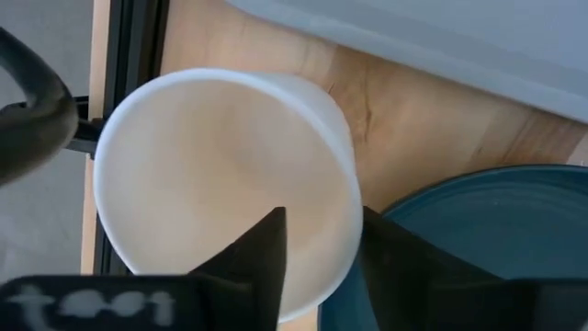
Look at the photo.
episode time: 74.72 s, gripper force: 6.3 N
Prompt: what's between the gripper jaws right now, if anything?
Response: the rim of a white cup

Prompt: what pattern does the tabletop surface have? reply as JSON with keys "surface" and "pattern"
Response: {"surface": "tabletop", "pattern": "wood grain"}

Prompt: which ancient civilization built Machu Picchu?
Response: the Inca

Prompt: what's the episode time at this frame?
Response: The episode time is 74.72 s.

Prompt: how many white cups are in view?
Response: just one

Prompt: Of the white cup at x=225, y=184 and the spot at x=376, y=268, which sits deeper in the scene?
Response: the white cup at x=225, y=184

